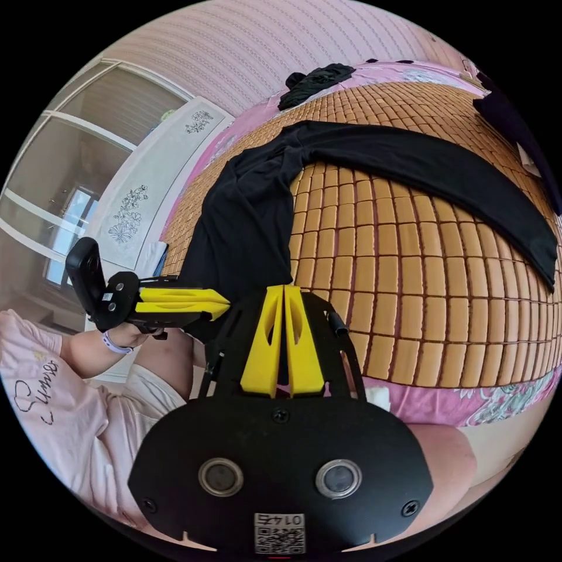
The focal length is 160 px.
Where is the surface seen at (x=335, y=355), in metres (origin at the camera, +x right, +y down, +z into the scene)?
(0.024, 0.031, 0.068)

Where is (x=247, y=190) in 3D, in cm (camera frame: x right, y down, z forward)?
(-6.3, -17.4, 26.7)

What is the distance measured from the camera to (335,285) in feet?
0.532

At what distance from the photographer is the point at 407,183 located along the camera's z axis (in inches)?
5.31

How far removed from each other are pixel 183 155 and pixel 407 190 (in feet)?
4.550

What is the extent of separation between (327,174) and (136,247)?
1063mm

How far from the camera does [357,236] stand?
162 mm

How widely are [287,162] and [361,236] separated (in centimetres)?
20.0

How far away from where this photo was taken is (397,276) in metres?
0.128

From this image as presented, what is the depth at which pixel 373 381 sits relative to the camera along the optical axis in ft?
0.377

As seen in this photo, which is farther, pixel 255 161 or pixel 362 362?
pixel 255 161

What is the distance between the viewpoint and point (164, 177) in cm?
78.0

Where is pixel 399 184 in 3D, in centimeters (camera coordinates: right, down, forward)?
(14.1, -12.1, 14.3)

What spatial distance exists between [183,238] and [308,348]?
23.56 inches

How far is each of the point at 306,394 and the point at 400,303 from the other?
0.117 metres

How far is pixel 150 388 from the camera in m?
0.248

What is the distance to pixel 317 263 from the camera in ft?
0.596

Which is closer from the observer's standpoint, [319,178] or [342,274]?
[342,274]

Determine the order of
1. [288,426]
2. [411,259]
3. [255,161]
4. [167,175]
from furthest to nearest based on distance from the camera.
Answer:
[167,175], [255,161], [411,259], [288,426]

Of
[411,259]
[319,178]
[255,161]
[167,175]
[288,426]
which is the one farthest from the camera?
[167,175]

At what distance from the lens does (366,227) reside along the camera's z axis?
0.158 metres

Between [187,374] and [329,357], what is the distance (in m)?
0.483

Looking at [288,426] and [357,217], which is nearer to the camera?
[288,426]
